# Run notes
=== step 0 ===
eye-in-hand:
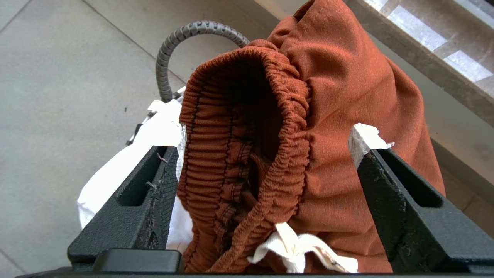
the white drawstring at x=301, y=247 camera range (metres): 0.14
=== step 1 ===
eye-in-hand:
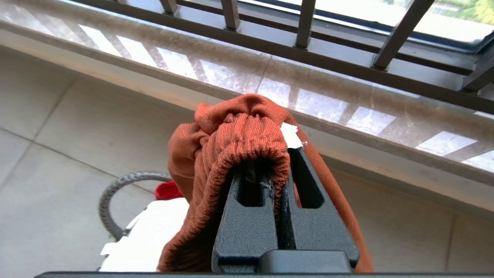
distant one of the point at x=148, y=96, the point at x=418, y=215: point at x=148, y=96
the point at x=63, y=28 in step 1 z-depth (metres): 0.56
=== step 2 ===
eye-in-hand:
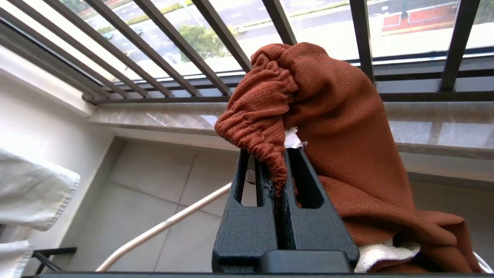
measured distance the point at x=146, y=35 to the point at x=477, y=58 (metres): 0.71
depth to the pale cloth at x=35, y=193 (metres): 0.70
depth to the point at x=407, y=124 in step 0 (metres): 0.16
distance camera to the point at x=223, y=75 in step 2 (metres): 0.72
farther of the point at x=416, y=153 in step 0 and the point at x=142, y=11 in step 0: point at x=142, y=11 in step 0
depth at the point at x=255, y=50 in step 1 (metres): 0.50
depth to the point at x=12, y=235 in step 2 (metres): 0.70
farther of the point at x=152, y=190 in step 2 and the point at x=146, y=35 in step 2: point at x=152, y=190 in step 2
